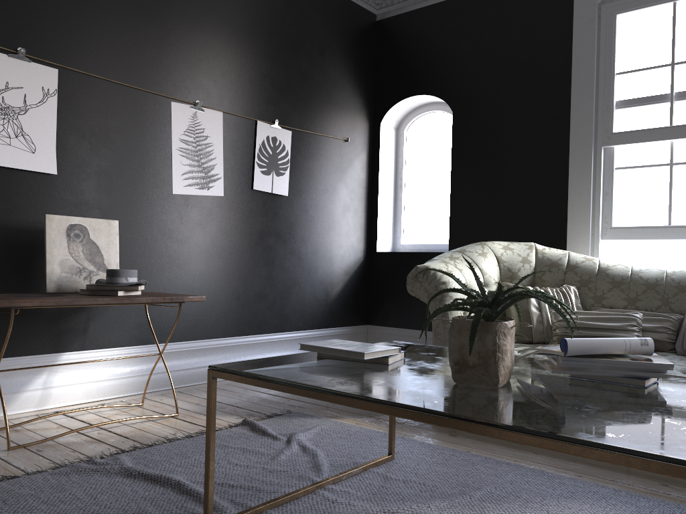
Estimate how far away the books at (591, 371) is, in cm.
196.2
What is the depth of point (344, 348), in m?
2.165
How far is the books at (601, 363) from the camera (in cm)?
195.0
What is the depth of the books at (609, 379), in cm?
192.4
